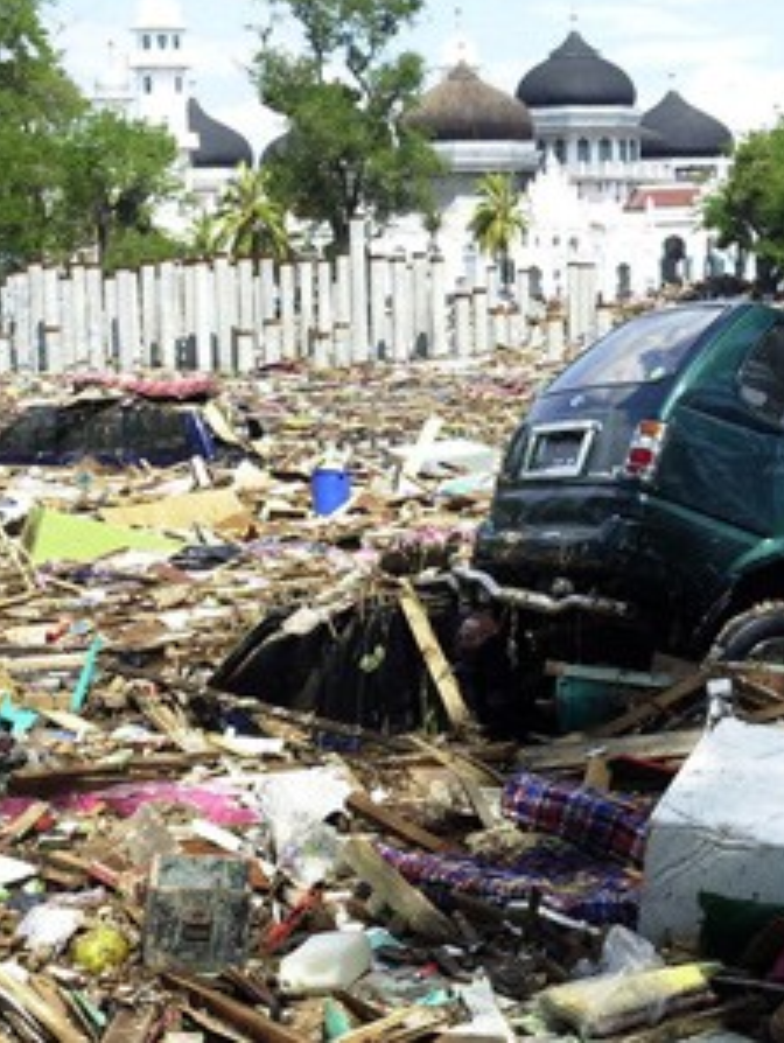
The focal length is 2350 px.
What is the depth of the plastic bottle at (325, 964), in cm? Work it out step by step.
Endpoints: (276, 976), (373, 952)
Physical span ≈ 26.5 cm
Span in pixels = √((373 − 276)² + (976 − 952)²) = 100 px
Distance = focal length × physical span / span in pixels = 2350 × 26.5 / 100 = 622.8 cm
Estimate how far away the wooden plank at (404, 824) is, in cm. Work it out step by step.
Endpoints: (348, 796), (447, 851)
Physical span ≈ 36.2 cm
Span in pixels = √((447 − 348)² + (851 − 796)²) = 113 px
Distance = focal length × physical span / span in pixels = 2350 × 36.2 / 113 = 752.8 cm
